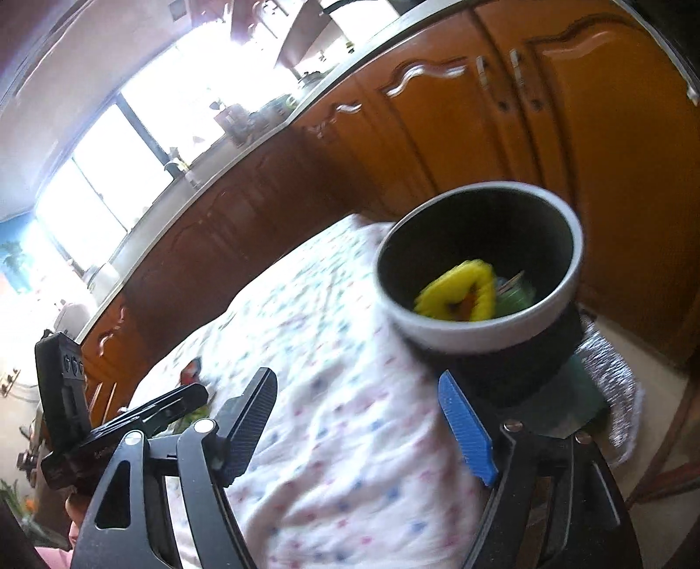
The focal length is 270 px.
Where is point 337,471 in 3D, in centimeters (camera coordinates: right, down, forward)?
(-1.3, 12.6, 17.1)

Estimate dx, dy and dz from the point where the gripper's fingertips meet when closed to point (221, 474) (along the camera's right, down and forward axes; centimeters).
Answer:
(-4.1, 1.5, -6.9)

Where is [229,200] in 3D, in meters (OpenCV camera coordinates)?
(-0.733, -0.581, 1.367)

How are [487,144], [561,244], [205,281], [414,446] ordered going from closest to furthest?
[414,446] < [561,244] < [487,144] < [205,281]

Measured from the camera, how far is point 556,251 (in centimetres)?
21.4

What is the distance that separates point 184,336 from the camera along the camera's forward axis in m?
1.55

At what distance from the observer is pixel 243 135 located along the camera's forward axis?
1511 millimetres

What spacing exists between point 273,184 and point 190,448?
5.282 ft

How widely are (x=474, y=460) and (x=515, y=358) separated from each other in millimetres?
134

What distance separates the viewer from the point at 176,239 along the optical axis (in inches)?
51.81

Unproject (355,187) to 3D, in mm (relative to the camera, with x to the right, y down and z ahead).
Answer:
(0, -575, 1295)

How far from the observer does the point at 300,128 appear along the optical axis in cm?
121.3

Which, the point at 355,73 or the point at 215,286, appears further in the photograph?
the point at 215,286

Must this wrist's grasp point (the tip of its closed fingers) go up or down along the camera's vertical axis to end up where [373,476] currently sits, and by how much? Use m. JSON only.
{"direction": "down", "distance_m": 0.081}

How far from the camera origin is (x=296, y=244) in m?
1.65

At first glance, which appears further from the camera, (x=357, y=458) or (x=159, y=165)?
(x=159, y=165)

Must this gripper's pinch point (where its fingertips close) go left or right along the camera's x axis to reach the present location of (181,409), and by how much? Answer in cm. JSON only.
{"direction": "left", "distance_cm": 12.0}

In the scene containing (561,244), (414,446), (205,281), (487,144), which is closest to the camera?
(414,446)

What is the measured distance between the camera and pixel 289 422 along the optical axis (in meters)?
0.23

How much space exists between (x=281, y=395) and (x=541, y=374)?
0.848 feet

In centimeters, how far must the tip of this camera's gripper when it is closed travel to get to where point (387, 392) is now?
7.9

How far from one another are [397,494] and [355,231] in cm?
36.2

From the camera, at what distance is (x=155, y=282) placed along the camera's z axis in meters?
1.34

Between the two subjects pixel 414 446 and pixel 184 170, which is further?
pixel 184 170

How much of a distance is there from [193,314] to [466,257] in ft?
5.61

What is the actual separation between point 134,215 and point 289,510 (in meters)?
2.49

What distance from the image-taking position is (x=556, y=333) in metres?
0.17
